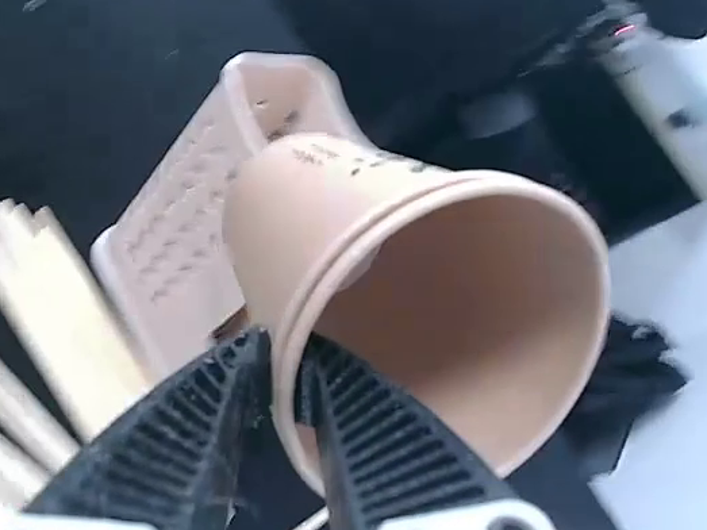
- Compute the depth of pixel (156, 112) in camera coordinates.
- About 44.2 cm
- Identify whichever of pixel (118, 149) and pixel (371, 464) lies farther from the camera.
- Pixel (118, 149)
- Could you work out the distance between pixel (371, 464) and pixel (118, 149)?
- About 36.7 cm
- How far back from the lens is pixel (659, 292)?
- About 124.4 cm
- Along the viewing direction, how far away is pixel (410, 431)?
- About 9.9 cm
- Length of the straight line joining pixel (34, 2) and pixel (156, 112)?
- About 11.1 cm
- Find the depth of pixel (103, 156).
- About 39.6 cm
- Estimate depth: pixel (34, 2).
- About 41.4 cm
